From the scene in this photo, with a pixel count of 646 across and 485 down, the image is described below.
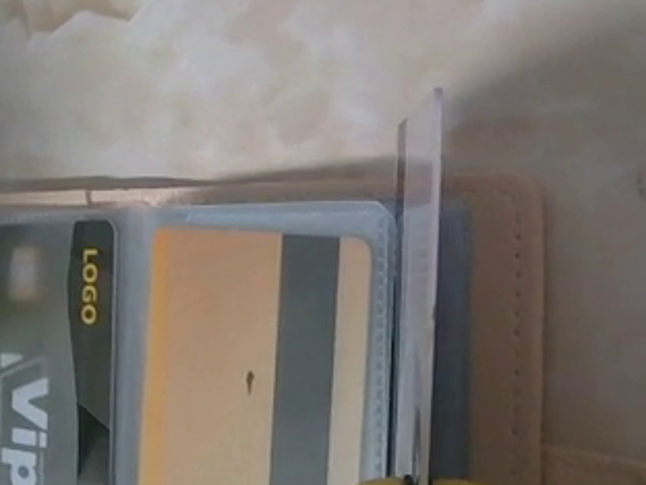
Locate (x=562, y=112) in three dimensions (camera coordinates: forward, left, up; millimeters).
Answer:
(123, -37, 20)

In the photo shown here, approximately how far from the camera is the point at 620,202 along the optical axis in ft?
0.38

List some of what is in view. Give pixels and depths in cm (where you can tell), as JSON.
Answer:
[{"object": "orange-yellow card", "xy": [222, 396], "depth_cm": 14.6}, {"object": "dark VIP card", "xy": [25, 417], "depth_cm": 18.3}, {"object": "thin card", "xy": [419, 314]}]

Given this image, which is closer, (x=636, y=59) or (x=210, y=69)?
(x=636, y=59)

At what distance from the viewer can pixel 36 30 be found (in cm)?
20.2

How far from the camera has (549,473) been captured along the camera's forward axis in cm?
12.1

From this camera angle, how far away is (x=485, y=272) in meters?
0.13

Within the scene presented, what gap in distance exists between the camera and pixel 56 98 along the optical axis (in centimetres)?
19.6

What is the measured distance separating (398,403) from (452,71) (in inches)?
2.17

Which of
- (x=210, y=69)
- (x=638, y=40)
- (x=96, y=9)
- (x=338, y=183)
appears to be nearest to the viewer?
(x=638, y=40)

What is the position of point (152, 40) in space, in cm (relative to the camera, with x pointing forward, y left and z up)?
(17.8, 3.6, 4.3)

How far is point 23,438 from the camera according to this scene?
7.20 inches

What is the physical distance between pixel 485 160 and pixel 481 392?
3.7 cm

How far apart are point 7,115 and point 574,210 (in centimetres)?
14.6

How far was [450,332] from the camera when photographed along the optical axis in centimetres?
12.8

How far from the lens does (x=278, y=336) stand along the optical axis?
0.449ft

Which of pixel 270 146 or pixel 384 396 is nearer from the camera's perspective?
pixel 384 396
